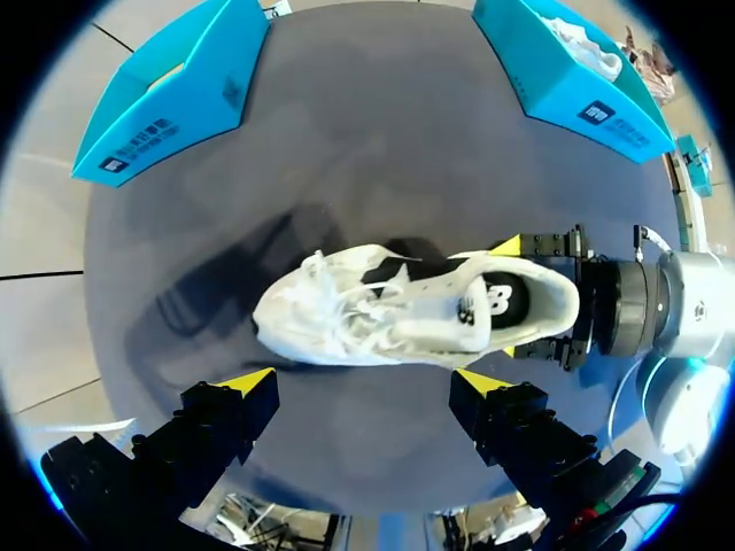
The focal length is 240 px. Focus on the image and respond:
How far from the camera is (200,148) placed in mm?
262

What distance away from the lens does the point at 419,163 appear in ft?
0.81

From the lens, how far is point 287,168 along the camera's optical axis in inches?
10.10

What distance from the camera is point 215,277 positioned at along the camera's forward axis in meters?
0.27

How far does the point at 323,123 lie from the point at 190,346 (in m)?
0.35

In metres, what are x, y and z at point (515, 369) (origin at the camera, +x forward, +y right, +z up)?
(0.251, 0.190, -0.111)

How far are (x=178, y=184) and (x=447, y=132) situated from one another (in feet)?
1.26

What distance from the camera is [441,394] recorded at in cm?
25.9

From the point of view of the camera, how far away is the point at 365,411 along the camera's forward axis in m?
0.27

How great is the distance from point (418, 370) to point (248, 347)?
0.680 feet

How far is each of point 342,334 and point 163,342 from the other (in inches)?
13.04

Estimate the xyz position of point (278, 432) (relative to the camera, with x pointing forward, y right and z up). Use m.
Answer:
(0.276, -0.121, -0.210)

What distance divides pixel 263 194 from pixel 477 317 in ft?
0.85

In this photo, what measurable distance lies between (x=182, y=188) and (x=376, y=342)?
0.35 metres

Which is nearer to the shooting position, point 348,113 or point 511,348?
point 511,348

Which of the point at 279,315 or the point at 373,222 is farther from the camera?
the point at 373,222

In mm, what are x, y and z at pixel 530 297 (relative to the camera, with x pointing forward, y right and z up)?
(206, 167, -17)

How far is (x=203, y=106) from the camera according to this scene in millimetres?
189

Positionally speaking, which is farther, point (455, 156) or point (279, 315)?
point (455, 156)

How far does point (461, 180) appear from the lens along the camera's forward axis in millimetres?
245

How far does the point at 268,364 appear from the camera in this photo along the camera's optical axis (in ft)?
0.89
